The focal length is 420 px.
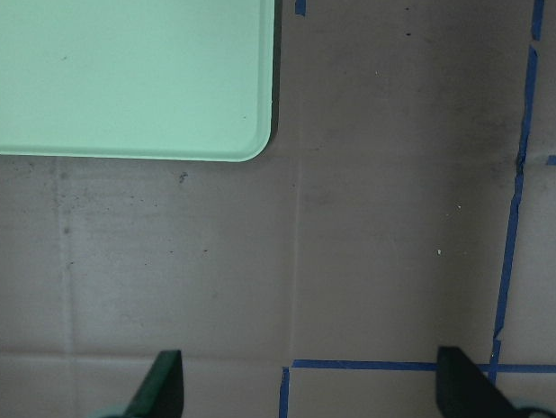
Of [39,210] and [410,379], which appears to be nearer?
[39,210]

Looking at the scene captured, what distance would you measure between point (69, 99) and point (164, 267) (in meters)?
0.197

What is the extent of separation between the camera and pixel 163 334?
468mm

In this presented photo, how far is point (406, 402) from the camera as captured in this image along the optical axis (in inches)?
19.04

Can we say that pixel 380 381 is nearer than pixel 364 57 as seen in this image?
No

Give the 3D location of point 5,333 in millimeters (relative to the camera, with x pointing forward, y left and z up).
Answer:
(467, 306, -140)

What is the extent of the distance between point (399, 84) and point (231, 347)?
334mm

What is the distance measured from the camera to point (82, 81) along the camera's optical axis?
1.368 feet

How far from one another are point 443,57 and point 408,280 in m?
0.235

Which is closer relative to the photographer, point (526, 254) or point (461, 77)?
point (461, 77)

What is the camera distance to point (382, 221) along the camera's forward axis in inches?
17.61

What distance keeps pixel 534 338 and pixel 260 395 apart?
0.317 meters

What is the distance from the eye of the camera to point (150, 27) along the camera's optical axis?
40.9 centimetres

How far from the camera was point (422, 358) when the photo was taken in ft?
1.557

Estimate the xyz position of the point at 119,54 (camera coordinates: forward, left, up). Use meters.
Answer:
(0.413, 0.157, 0.153)

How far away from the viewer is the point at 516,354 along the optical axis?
0.475 meters

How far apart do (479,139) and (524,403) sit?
1.025ft

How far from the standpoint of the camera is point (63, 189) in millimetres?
439

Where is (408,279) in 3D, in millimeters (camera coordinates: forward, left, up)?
(458, -143, -77)

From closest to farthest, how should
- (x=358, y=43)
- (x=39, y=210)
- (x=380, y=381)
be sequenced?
(x=358, y=43)
(x=39, y=210)
(x=380, y=381)

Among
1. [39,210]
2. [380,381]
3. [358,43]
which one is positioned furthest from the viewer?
[380,381]

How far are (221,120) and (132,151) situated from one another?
9.7 centimetres

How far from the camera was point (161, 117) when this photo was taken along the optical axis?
1.393ft
